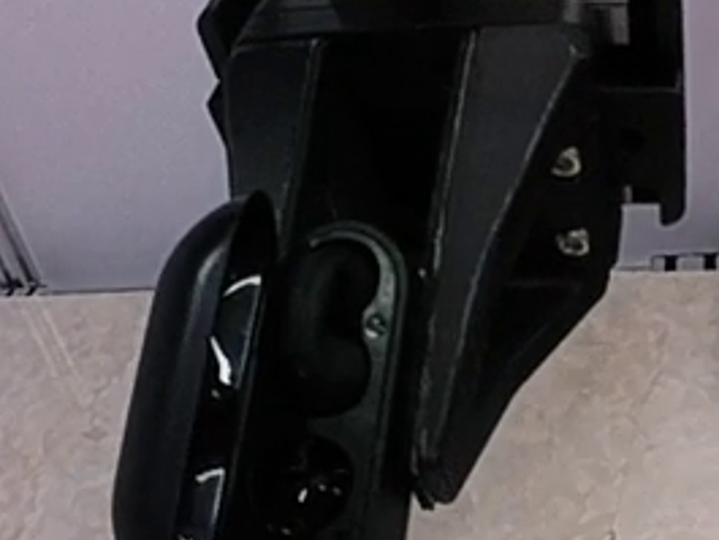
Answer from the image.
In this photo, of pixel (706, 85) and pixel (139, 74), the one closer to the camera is pixel (706, 85).
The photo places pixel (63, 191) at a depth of 898 mm.
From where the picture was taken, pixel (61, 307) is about 844 mm away.
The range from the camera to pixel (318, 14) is 184 mm.
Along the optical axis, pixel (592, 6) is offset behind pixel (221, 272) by 33 mm.
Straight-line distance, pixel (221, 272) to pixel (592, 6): 87 mm.
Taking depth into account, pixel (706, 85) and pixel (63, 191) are 591 mm apart.
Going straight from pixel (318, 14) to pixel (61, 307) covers 715 mm.
